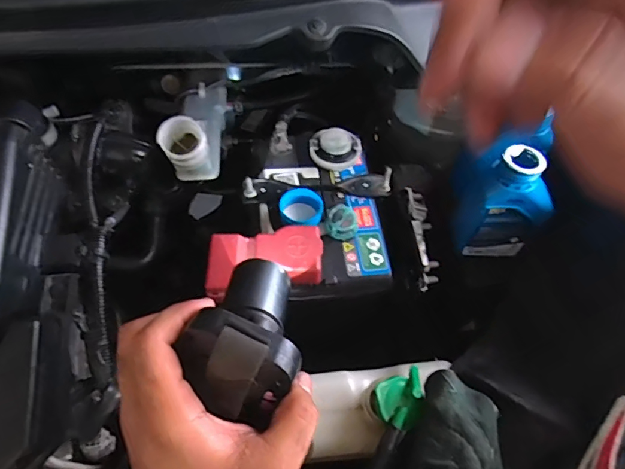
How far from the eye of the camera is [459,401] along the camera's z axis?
0.347 metres

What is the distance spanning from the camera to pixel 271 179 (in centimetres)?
47.5

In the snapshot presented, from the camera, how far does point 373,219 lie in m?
0.452

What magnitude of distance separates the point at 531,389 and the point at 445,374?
0.079 meters

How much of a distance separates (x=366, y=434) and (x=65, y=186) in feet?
1.311

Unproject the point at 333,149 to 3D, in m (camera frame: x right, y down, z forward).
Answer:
(0.023, -0.090, 0.479)

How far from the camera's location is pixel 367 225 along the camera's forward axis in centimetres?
44.8

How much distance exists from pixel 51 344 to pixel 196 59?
375mm

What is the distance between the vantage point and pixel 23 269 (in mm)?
406

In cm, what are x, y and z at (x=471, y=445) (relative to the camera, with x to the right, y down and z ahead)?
(11.7, 15.5, 33.2)

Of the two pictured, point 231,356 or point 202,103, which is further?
point 202,103

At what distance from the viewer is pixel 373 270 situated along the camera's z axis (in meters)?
0.421

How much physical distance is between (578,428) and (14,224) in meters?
0.494

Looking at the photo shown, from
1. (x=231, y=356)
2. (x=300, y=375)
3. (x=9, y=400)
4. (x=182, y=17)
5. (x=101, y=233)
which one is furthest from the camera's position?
(x=101, y=233)

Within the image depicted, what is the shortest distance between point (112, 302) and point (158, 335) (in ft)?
1.451

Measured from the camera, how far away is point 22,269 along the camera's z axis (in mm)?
405

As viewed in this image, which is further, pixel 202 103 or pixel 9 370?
pixel 202 103

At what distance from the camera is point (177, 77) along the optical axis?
0.643 m

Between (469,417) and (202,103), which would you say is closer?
(469,417)

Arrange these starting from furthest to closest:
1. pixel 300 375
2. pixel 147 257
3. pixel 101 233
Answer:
pixel 147 257
pixel 101 233
pixel 300 375

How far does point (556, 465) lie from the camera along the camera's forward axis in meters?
0.333

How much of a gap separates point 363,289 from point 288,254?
3.41 inches

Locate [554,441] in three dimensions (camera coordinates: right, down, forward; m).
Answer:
(0.181, 0.154, 0.338)
